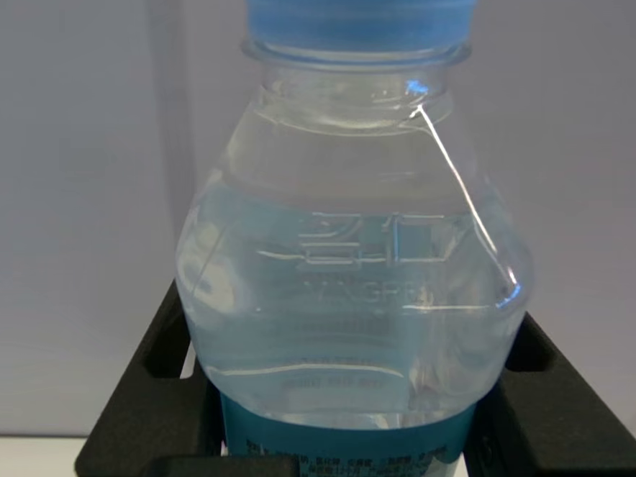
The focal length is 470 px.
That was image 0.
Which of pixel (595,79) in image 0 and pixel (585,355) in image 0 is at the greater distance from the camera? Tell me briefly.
Pixel (585,355) in image 0.
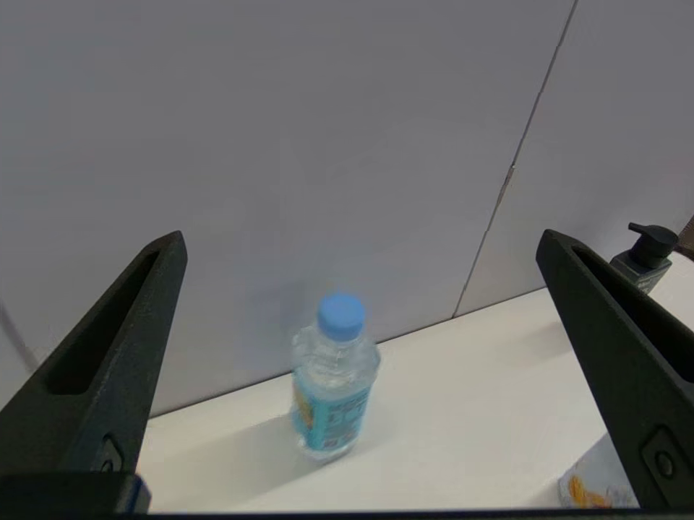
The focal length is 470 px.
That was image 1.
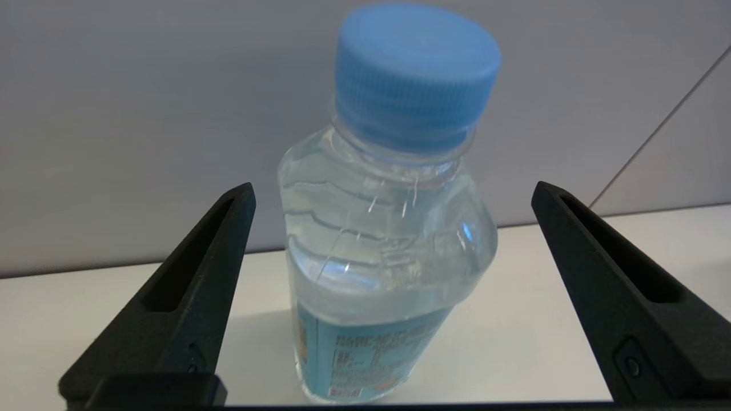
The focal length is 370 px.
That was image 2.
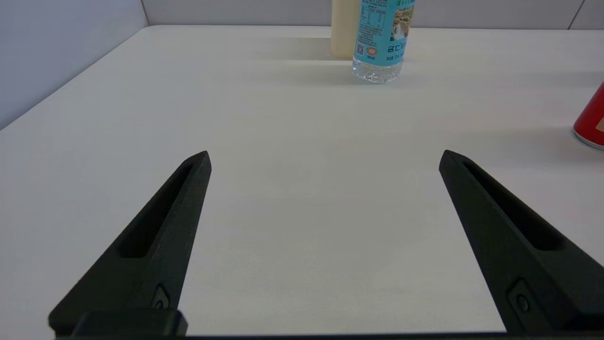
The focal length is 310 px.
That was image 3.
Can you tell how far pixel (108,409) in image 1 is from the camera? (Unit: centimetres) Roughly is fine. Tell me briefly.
7 cm from the camera.
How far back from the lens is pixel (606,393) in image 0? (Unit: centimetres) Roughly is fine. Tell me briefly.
Close to 42 cm.
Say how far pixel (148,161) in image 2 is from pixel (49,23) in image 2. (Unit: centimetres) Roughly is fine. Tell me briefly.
Somewhere around 6 cm.
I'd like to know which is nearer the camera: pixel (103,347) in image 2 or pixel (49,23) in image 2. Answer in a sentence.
The closer one is pixel (103,347) in image 2.
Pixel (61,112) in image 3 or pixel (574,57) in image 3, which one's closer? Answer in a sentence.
Pixel (61,112) in image 3 is closest.
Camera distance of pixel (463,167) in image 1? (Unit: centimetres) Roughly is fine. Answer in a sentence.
The camera is 40 cm from pixel (463,167) in image 1.
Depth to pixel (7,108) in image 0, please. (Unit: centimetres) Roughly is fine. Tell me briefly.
Approximately 23 cm.
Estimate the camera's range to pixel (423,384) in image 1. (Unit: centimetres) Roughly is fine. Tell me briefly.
49 cm, roughly.
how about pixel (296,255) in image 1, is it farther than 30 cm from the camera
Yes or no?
Yes
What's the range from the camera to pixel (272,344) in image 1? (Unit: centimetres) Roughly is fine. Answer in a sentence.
It's about 44 cm away.
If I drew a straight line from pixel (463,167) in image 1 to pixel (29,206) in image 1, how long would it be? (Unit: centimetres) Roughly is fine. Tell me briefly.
About 31 cm apart.
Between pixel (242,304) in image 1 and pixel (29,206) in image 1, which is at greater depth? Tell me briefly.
pixel (242,304) in image 1
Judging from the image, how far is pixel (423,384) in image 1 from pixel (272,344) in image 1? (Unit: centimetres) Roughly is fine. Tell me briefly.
roughly 17 cm
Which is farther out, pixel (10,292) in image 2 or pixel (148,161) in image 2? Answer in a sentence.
Pixel (10,292) in image 2 lies farther out.
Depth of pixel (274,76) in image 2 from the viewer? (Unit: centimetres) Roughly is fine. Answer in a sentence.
It's roughly 15 cm from the lens.
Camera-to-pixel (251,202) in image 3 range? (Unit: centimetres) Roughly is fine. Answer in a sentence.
It's about 24 cm away.
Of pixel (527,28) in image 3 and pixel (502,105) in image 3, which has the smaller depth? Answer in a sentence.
Pixel (502,105) in image 3 is closer.
